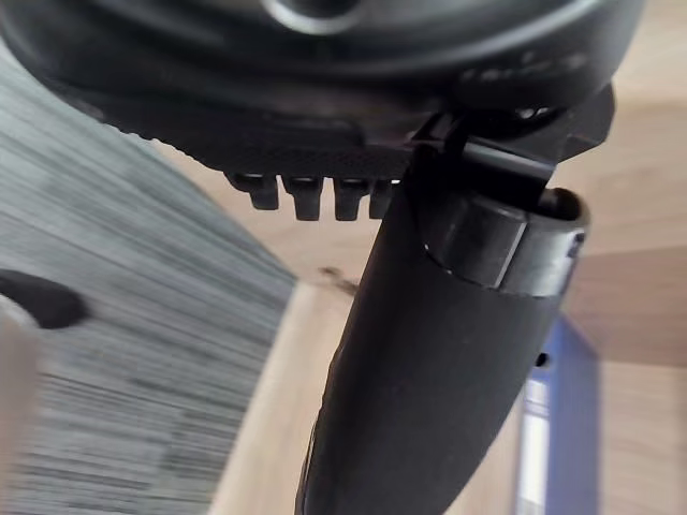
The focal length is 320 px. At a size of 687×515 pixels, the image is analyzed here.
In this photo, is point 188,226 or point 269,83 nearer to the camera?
point 269,83

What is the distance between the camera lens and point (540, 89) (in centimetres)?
4.3

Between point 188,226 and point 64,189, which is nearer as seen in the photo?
point 64,189

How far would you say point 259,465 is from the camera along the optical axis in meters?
0.618

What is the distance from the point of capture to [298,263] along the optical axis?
65.0cm

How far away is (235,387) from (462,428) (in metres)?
0.683

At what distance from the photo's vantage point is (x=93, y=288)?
20.05 inches

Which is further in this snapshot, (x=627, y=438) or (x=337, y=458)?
(x=627, y=438)

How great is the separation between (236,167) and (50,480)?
650 millimetres

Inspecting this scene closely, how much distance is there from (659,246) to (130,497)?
0.789 m

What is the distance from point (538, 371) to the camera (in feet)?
1.422

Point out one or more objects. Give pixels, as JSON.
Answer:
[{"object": "binder", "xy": [553, 430]}]

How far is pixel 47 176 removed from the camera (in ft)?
1.573

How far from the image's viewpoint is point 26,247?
1.507 feet

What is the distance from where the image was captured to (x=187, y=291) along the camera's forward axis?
60.0cm

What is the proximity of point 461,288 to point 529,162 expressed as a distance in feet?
0.070

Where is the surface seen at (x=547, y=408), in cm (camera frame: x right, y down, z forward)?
(24.4, 17.2, 41.0)

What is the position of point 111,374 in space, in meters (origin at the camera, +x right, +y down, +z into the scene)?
(-0.393, 0.163, 0.517)
